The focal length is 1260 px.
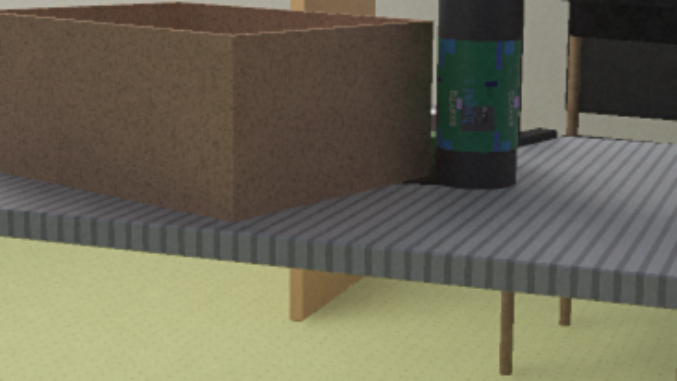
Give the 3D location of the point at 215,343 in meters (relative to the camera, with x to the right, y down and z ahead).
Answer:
(-0.274, 0.341, 2.878)

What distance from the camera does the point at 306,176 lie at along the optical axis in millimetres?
1224

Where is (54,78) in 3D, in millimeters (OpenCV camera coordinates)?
(-287, -114, 1298)

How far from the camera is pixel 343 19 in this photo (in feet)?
4.649

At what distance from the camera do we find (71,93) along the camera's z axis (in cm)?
128.3

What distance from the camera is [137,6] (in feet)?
5.053

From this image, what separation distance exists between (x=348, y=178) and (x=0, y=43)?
0.398 metres

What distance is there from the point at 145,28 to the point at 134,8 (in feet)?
1.156

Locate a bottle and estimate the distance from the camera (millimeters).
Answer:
[478,52], 1275 millimeters

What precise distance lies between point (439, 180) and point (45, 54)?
0.425 metres

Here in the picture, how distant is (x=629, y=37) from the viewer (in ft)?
4.830

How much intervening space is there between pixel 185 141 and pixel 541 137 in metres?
0.585

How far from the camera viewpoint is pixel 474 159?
1299 millimetres

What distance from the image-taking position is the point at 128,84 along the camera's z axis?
4.016ft

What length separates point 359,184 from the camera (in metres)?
1.288
